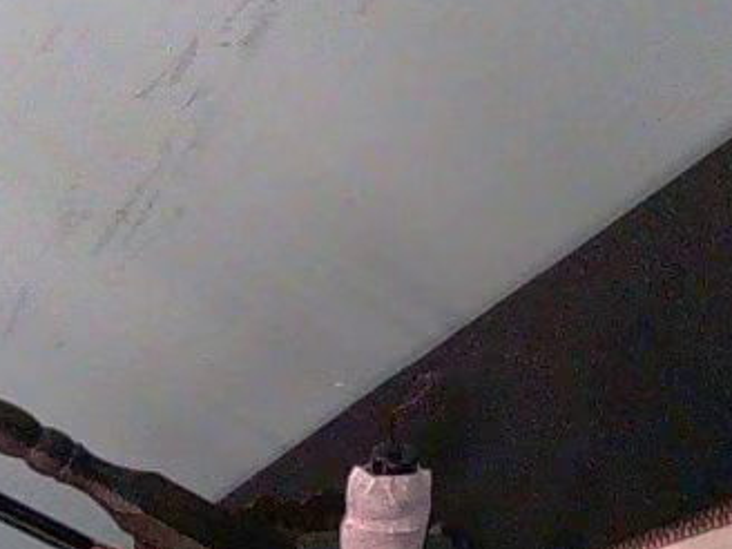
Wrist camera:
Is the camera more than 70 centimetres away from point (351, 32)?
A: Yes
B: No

B

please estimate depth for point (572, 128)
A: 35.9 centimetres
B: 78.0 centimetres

A

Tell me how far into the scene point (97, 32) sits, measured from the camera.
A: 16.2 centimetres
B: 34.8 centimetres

B

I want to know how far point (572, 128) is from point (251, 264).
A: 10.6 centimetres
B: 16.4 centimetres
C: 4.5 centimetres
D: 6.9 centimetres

B

